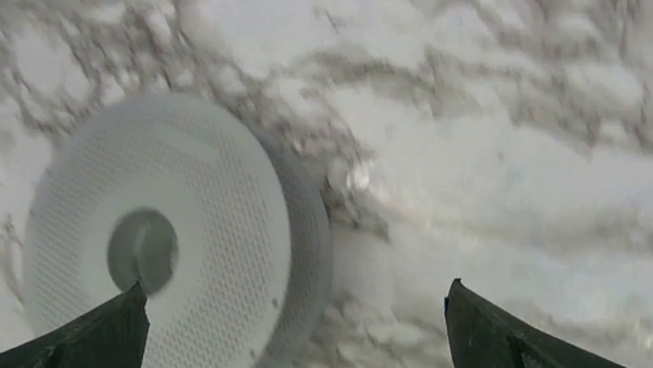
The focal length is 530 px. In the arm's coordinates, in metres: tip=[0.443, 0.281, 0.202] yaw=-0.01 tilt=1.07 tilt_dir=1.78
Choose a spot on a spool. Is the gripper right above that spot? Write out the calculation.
Spool: at (166, 251)
Going straight down, the gripper lands at: (419, 307)
Error right in the image ~ -0.155 m
Error up in the image ~ 0.037 m
Image right, in the arm's axes = (cos(yaw), sin(yaw)) = (cos(-0.01), sin(-0.01)) = (1.000, -0.010)
Image up, in the arm's axes = (-sin(yaw), cos(yaw)) = (0.010, 1.000)
Move = error right * image right + error up * image up = -0.155 * (1.000, -0.010) + 0.037 * (0.010, 1.000) = (-0.155, 0.039) m
New position = tip + move = (0.443, 0.281) + (-0.155, 0.039) = (0.288, 0.320) m
Distance to move = sqrt((-0.155)**2 + 0.039**2) = 0.160 m
Lined up (within 0.02 m)? 0.160 >= 0.02, so no
